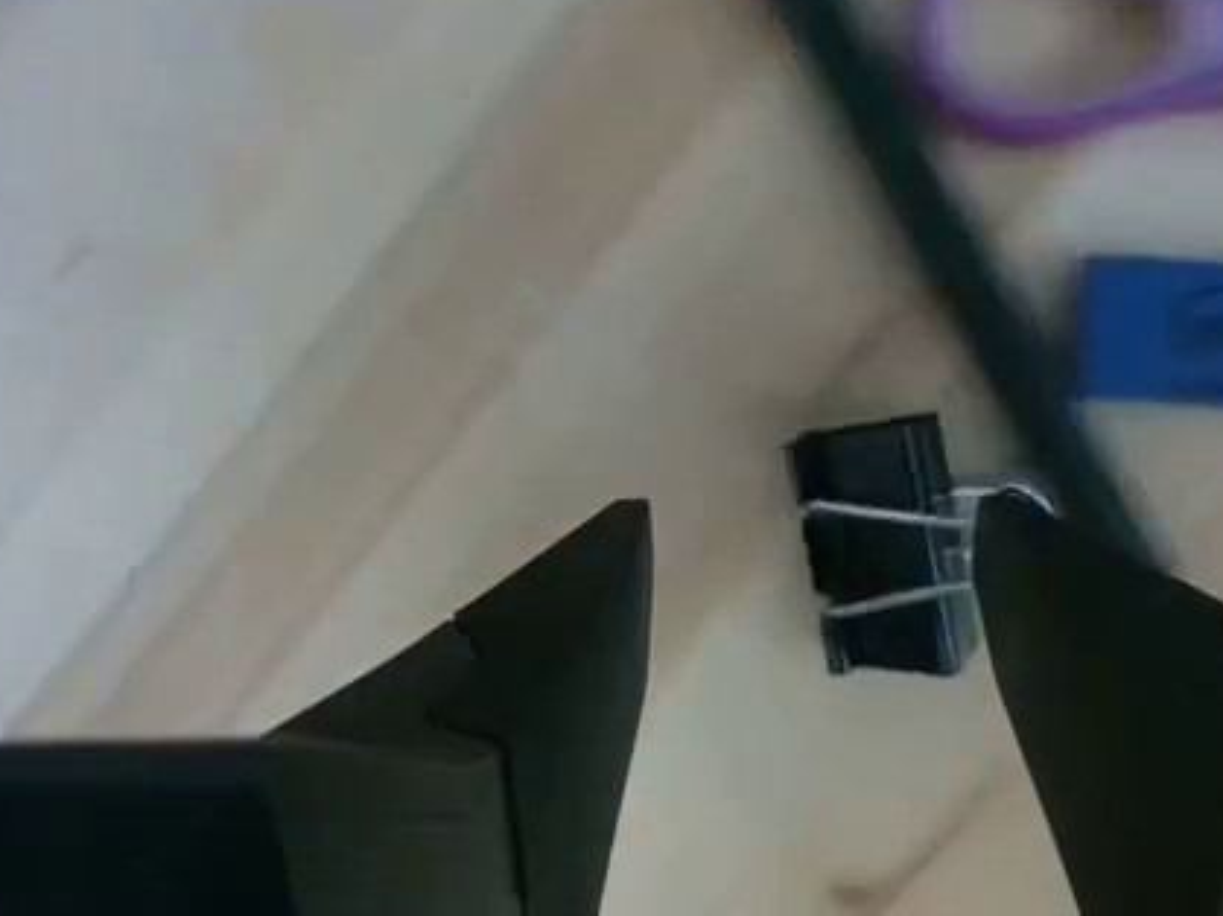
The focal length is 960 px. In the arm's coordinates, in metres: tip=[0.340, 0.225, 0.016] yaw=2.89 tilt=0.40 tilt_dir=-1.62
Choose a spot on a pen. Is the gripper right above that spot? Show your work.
Pen: at (909, 214)
Spot straight below the gripper: (837, 536)
Error right in the image ≈ 0.009 m
Error up in the image ≈ 0.044 m
Image right, in the arm's axes = (cos(yaw), sin(yaw)) = (cos(2.89), sin(2.89)) = (-0.969, 0.249)
Image up, in the arm's axes = (-sin(yaw), cos(yaw)) = (-0.249, -0.969)
Move = error right * image right + error up * image up = 0.009 * (-0.969, 0.249) + 0.044 * (-0.249, -0.969) = (-0.020, -0.040) m
New position = tip + move = (0.340, 0.225) + (-0.020, -0.040) = (0.320, 0.185) m
Length of the move = sqrt((-0.020)^2 + (-0.040)^2) = 0.045 m
Lined up (within 0.02 m)? 0.045 >= 0.02, so no
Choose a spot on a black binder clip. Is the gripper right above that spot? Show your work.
Black binder clip: at (877, 544)
Spot straight below the gripper: (837, 536)
Error right in the image ≈ 0.005 m
Error up in the image ≈ -0.001 m
Image right, in the arm's axes = (cos(yaw), sin(yaw)) = (cos(2.89), sin(2.89)) = (-0.969, 0.249)
Image up, in the arm's axes = (-sin(yaw), cos(yaw)) = (-0.249, -0.969)
Move = error right * image right + error up * image up = 0.005 * (-0.969, 0.249) + (-0.001) * (-0.249, -0.969) = (-0.005, 0.002) m
New position = tip + move = (0.340, 0.225) + (-0.005, 0.002) = (0.335, 0.227) m
Length of the move = sqrt((-0.005)^2 + 0.002^2) = 0.005 m
Lined up (within 0.02 m)? 0.005 < 0.02, so yes
